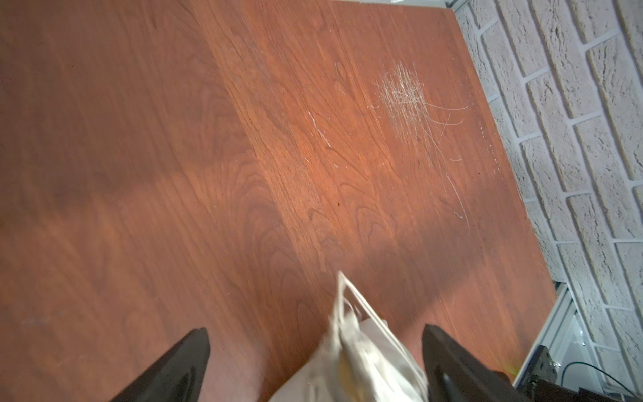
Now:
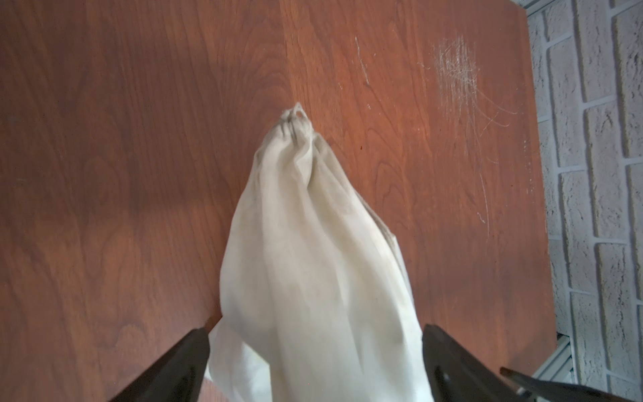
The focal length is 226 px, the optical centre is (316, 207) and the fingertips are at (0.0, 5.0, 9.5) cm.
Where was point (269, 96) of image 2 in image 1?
[250, 198]
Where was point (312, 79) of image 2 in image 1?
[282, 166]
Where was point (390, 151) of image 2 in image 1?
[363, 195]
